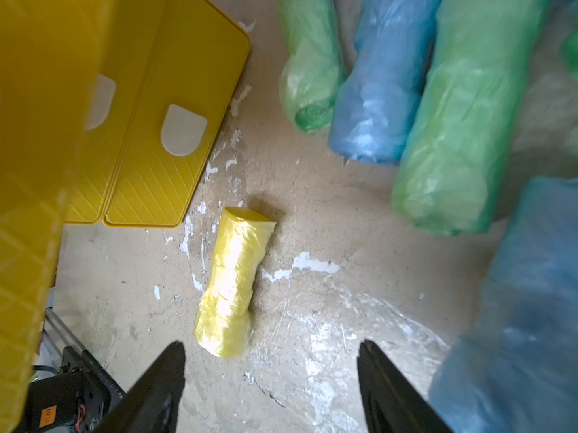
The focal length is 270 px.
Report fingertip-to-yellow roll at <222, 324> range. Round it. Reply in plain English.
About 11 cm straight-line.
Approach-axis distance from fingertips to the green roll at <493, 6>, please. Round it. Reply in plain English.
Estimated 6 cm.
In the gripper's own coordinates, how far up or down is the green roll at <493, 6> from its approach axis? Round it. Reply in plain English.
It's 11 cm up.
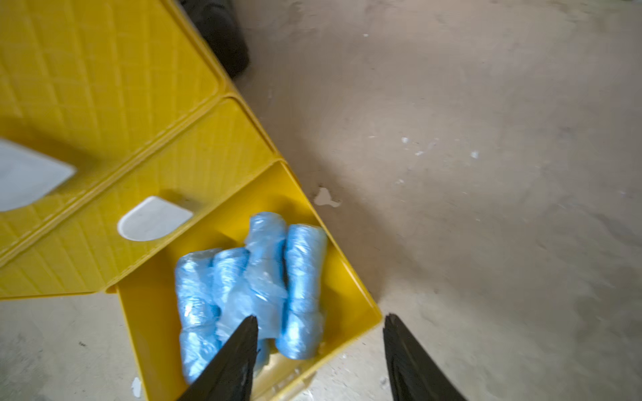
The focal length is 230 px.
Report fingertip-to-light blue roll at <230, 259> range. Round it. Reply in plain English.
About 15 cm straight-line.
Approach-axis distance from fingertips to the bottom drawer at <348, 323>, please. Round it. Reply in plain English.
Estimated 8 cm.
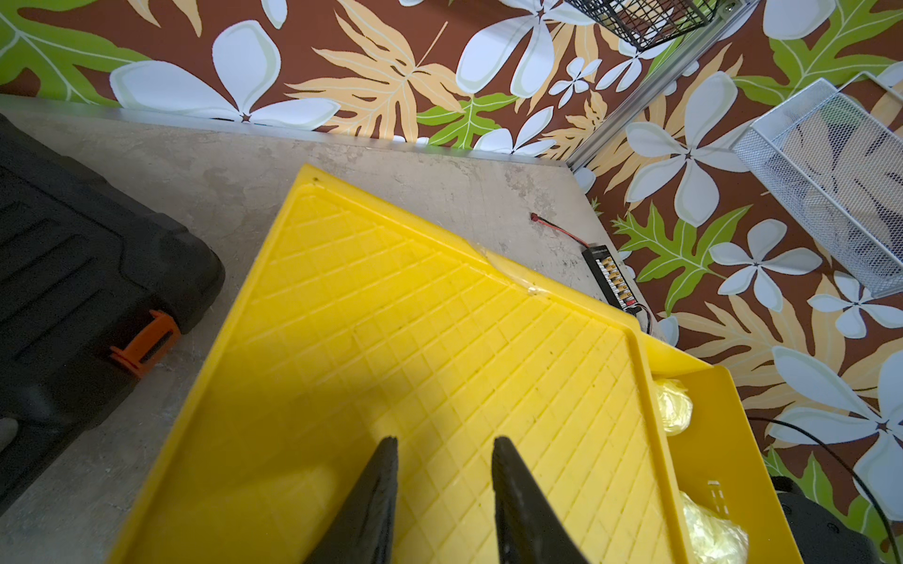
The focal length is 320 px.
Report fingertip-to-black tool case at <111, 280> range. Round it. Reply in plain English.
About 24 cm straight-line.
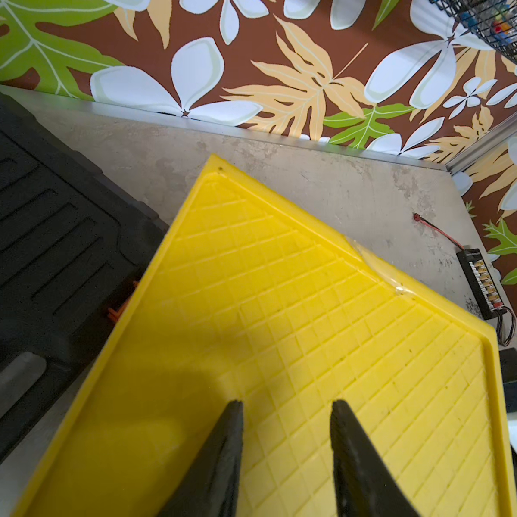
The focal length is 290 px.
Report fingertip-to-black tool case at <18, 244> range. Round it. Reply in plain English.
About 22 cm straight-line.
